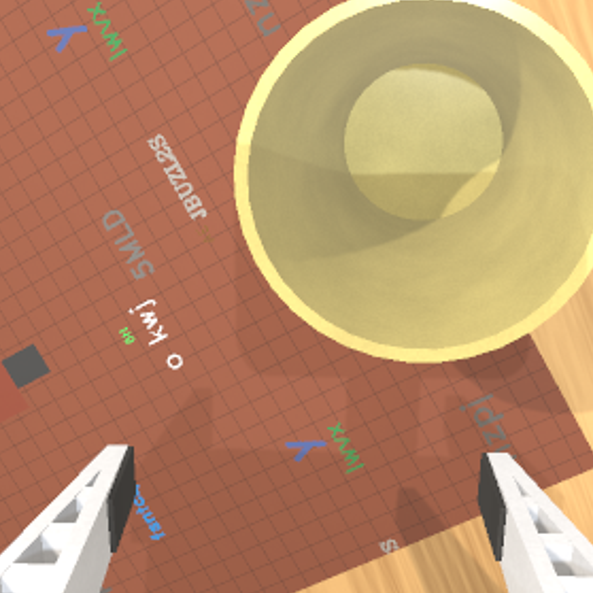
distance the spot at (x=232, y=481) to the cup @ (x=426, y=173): 5.2 in
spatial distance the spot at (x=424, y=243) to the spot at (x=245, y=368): 3.3 in
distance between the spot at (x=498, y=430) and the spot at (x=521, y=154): 4.0 in
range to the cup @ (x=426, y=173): 10.4 in
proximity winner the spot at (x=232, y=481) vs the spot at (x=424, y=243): the spot at (x=424, y=243)
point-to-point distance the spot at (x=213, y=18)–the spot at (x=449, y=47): 3.3 in
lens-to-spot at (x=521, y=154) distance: 9.2 in
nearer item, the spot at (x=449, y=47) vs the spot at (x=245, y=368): the spot at (x=449, y=47)
